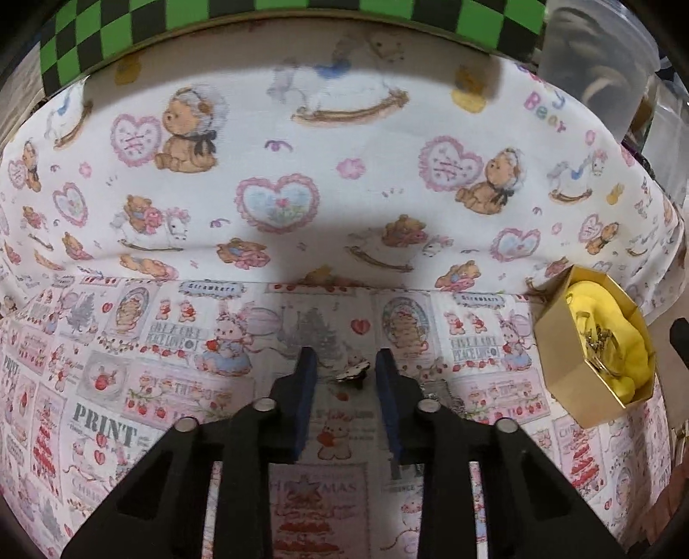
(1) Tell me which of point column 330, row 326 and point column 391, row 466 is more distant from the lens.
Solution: point column 330, row 326
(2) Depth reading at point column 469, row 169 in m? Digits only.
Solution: 0.095
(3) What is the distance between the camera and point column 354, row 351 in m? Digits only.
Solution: 0.134
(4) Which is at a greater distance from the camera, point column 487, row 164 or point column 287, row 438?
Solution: point column 487, row 164
